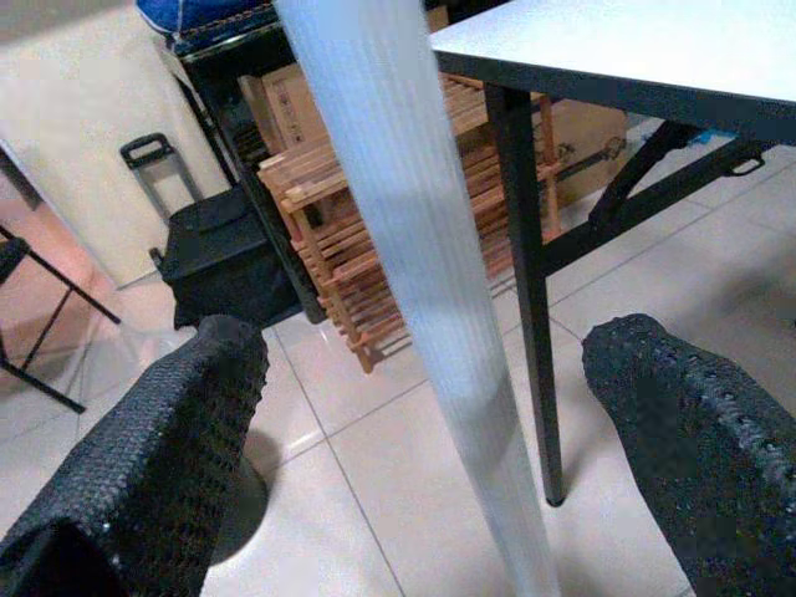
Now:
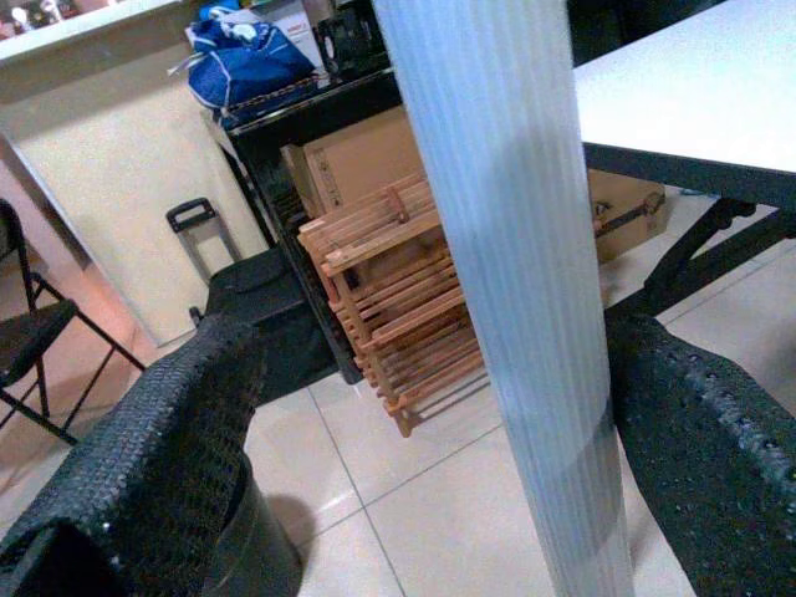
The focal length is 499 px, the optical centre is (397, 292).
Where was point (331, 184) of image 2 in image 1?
[292, 119]
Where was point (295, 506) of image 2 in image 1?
[261, 440]
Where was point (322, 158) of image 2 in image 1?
[282, 90]
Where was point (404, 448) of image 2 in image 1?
[366, 383]
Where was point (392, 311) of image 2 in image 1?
[354, 249]
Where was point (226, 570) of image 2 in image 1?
hidden
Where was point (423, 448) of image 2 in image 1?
[384, 383]
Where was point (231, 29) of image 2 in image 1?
out of view
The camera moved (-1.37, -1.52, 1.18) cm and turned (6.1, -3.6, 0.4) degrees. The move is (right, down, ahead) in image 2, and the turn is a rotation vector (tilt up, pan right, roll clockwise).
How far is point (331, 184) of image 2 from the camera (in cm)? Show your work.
In image 1: (292, 119)
Lens distortion: small
Without the rotation = (292, 119) rotated by (-6.1, 3.6, -0.4) degrees = (326, 179)
Disparity in x = 326 - 331 = -5 px, too small to triangulate
Estimated depth ≈ 106.4 cm
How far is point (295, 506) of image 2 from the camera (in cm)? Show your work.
In image 1: (261, 440)
Lens distortion: small
Without the rotation = (261, 440) rotated by (-6.1, 3.6, -0.4) degrees = (291, 498)
Disparity in y = 498 - 506 = -8 px, too small to triangulate
Estimated depth ≈ 100.8 cm
